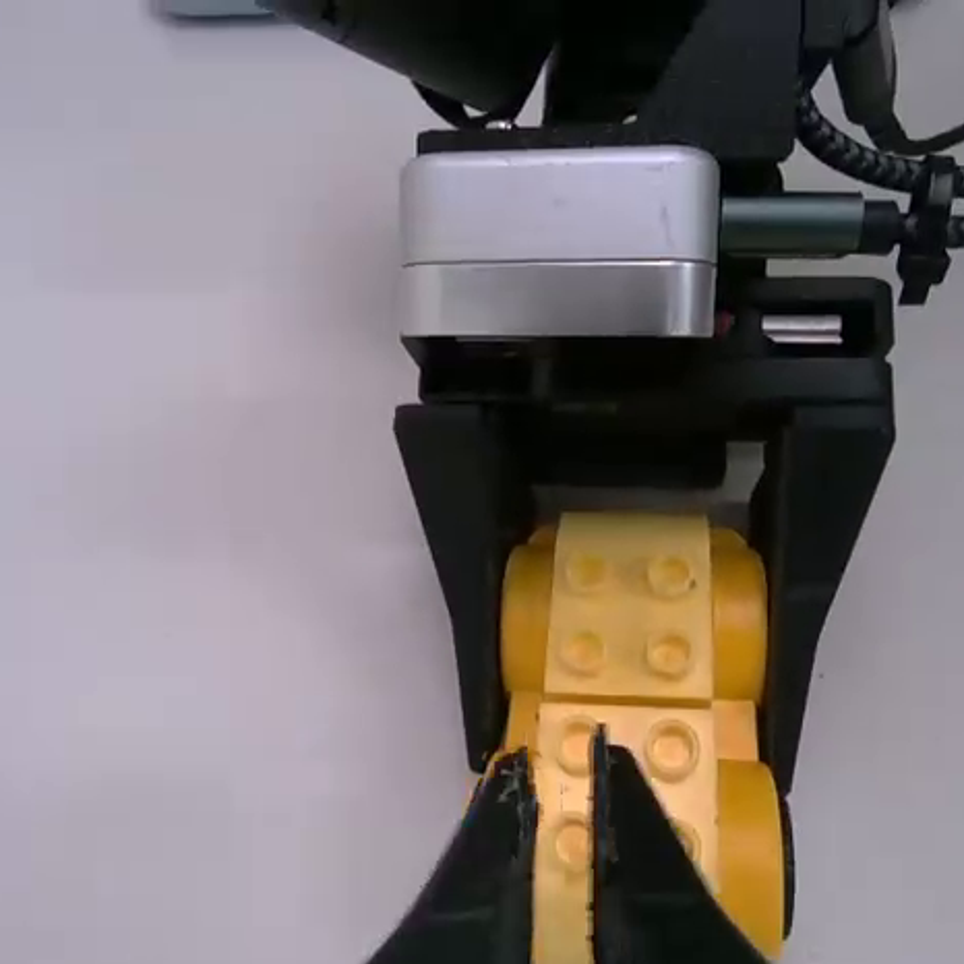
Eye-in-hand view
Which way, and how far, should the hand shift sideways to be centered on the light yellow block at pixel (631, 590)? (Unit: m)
0.016 metres to the right
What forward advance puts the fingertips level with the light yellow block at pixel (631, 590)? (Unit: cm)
about 6.5 centimetres
